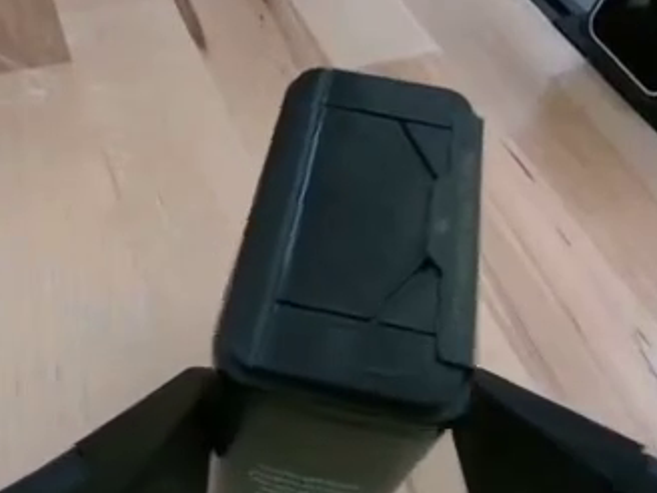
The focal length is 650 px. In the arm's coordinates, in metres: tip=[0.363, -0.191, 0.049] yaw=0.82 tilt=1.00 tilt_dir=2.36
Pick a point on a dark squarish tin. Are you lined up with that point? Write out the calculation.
Dark squarish tin: at (357, 245)
Spot straight below the gripper: (317, 397)
Error right in the picture ≈ 0.001 m
Error up in the picture ≈ 0.002 m
Picture right, in the arm's axes = (cos(yaw), sin(yaw)) = (cos(0.82), sin(0.82)) = (0.682, 0.731)
Picture up, in the arm's axes = (-sin(yaw), cos(yaw)) = (-0.731, 0.682)
Move = error right × picture right + error up × picture up = 0.001 × (0.682, 0.731) + 0.002 × (-0.731, 0.682) = (-0.001, 0.002) m
New position = tip + move = (0.363, -0.191) + (-0.001, 0.002) = (0.362, -0.189) m
Length of the move = √((-0.001)² + 0.002²) = 0.002 m
Lined up (within 0.02 m)? 0.002 < 0.02, so yes
